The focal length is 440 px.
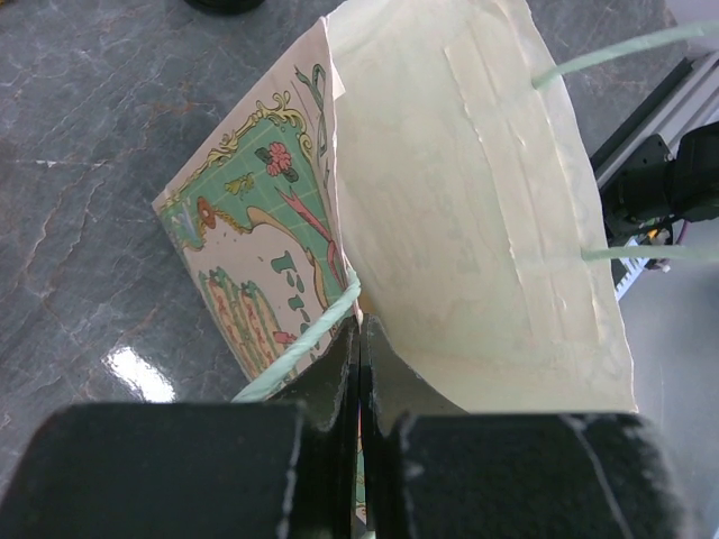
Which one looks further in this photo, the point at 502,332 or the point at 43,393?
the point at 43,393

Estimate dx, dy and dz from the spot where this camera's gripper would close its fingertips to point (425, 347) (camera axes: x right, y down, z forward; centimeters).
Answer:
(4.1, 3.2, 14.5)

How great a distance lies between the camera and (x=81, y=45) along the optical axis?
1.124ft

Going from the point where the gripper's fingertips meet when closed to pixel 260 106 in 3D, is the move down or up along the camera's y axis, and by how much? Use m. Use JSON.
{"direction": "up", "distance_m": 0.082}

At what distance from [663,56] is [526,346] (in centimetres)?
59.3

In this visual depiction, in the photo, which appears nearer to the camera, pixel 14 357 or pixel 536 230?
pixel 536 230

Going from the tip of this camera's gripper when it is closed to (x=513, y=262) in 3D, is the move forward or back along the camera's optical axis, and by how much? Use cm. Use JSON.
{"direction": "forward", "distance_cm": 7.6}

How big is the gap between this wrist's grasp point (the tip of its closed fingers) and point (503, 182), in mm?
115

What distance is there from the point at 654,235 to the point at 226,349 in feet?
1.743

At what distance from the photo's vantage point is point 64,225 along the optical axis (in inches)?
13.08

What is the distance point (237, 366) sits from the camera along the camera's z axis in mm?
372

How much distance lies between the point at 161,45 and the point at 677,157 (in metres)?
0.511

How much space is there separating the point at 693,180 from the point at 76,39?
0.569 m

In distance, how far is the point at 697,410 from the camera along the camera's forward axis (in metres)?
0.581

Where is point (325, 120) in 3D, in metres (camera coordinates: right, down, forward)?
(-0.013, -0.046, 0.136)

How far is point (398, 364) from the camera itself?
10.0 cm

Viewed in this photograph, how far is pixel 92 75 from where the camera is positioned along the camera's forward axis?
34.4 cm

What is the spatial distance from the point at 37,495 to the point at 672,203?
577mm

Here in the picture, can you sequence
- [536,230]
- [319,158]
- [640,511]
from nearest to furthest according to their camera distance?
[640,511]
[319,158]
[536,230]

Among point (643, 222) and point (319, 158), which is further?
point (643, 222)

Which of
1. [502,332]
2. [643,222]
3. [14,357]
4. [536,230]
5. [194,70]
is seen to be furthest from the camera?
[643,222]

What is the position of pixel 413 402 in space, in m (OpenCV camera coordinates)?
(0.009, 0.023, 0.078)

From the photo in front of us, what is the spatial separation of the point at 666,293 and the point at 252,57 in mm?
572

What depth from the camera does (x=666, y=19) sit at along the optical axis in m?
0.606

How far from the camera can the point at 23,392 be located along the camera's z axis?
12.48 inches

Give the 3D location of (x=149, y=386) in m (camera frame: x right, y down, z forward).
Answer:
(-0.172, 0.092, 0.347)

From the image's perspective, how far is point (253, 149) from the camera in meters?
0.181
